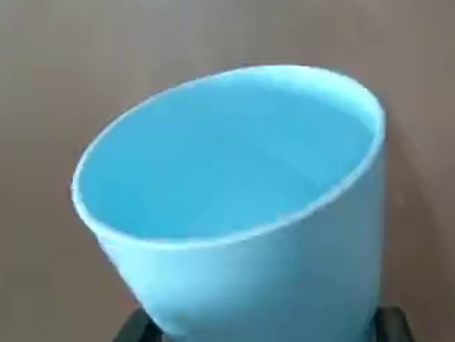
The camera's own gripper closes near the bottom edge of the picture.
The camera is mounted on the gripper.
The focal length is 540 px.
the blue ceramic cup @ column 230, row 195 horizontal side vs hand: left
the blue ceramic cup @ column 230, row 195 ahead of fingertips along the gripper's pointing direction: 3.2 cm
Cam view up-or-down from the gripper axis for the blue ceramic cup @ column 230, row 195: up
